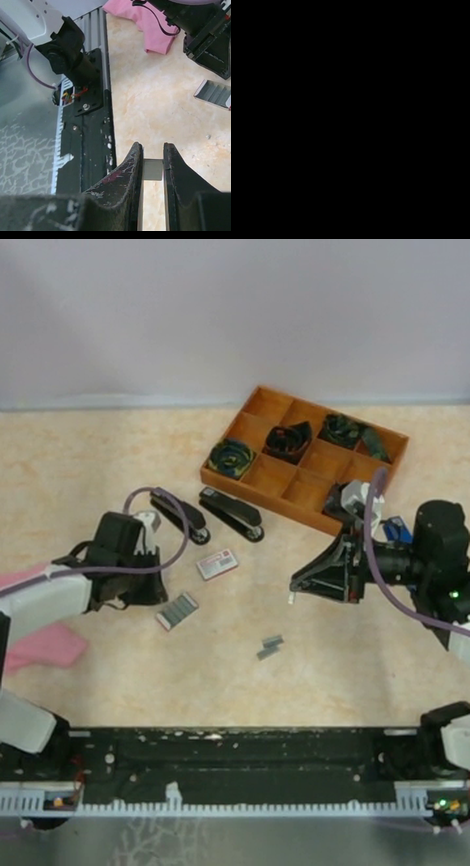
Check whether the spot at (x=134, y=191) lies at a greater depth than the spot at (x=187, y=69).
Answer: Nope.
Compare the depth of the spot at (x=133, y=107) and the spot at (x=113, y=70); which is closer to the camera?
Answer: The spot at (x=133, y=107).
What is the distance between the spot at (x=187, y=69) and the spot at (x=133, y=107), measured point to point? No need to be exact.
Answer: 128 mm.
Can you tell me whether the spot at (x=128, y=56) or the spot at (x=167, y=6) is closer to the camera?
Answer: The spot at (x=167, y=6).
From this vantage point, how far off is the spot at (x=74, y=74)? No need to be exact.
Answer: 553 mm.
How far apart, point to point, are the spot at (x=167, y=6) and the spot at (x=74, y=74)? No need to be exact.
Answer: 281 mm.
